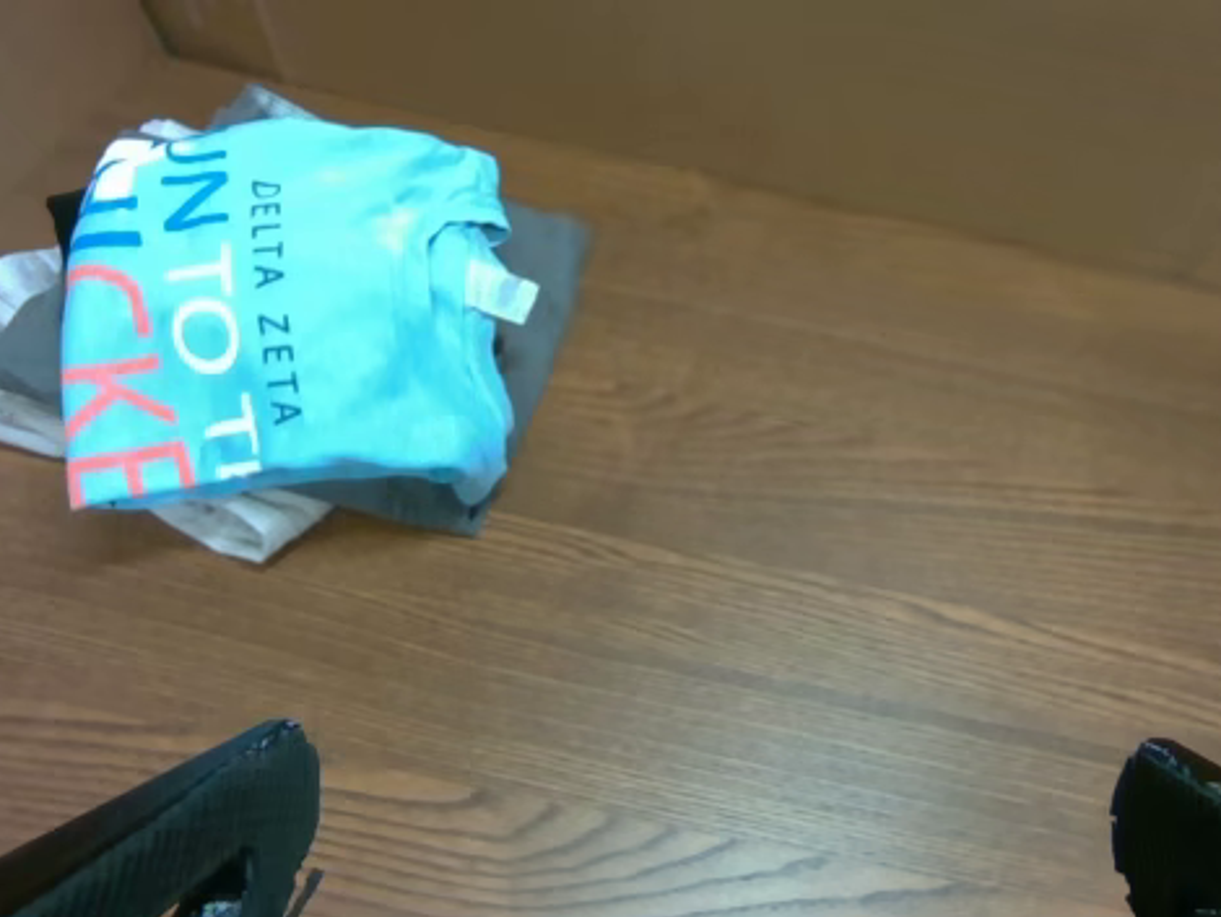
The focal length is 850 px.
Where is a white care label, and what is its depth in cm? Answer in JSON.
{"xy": [502, 294], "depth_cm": 50.3}
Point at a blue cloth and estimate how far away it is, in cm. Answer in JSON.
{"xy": [279, 341], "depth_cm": 42.9}
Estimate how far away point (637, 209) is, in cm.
70.2
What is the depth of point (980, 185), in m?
0.71
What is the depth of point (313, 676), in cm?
45.1
